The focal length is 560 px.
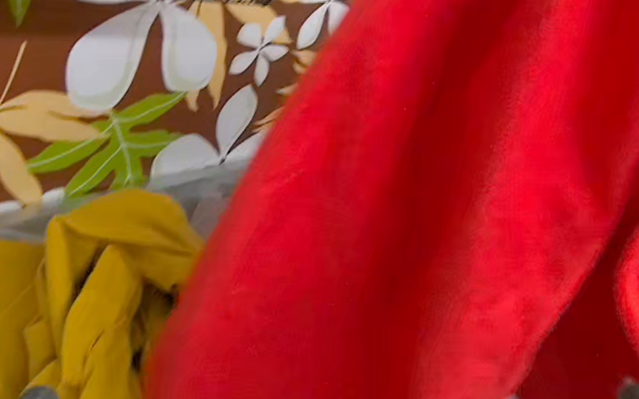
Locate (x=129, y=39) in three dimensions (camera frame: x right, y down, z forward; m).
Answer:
(-0.204, -0.164, 0.590)

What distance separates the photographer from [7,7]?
0.487m

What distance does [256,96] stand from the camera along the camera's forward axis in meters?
0.784

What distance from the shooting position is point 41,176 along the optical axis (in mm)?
618

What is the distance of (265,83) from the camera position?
0.779 metres

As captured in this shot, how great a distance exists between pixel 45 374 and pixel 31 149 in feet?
0.975

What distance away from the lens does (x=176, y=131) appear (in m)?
0.716

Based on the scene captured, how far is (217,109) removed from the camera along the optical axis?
74.5 cm

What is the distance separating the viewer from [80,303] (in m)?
0.377

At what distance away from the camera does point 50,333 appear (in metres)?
0.402

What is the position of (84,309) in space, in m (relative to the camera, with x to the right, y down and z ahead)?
(-0.149, 0.062, 0.376)

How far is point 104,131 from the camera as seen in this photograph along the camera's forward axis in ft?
2.101

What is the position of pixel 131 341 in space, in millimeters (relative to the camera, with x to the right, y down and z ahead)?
(-122, 83, 386)
